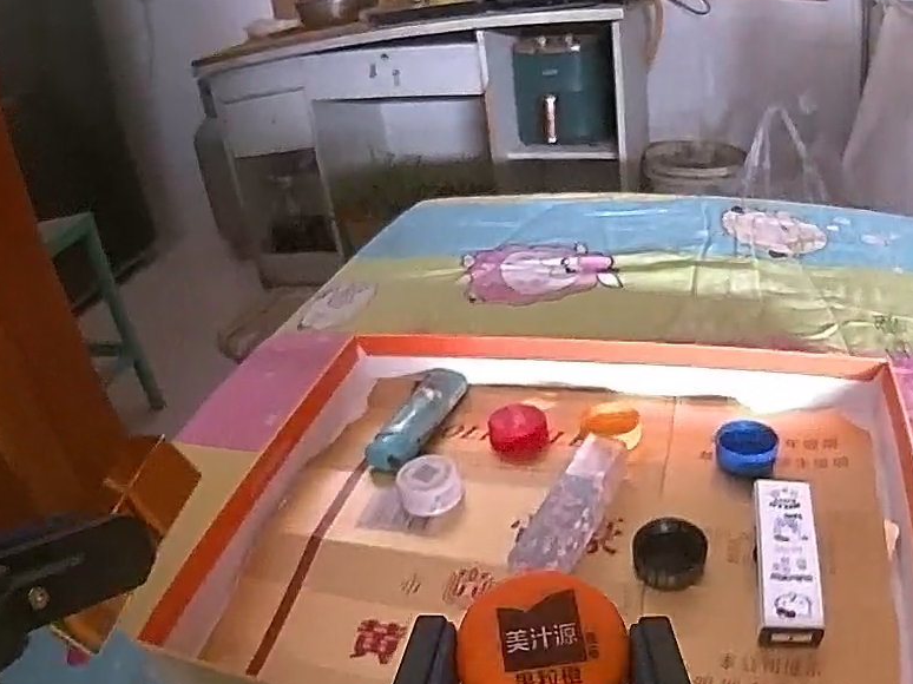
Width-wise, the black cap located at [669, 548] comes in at 30 millimetres.
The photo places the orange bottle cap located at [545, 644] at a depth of 119 millimetres.
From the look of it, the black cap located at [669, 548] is 288 millimetres from the camera.
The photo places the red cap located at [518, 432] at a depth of 359 millimetres.
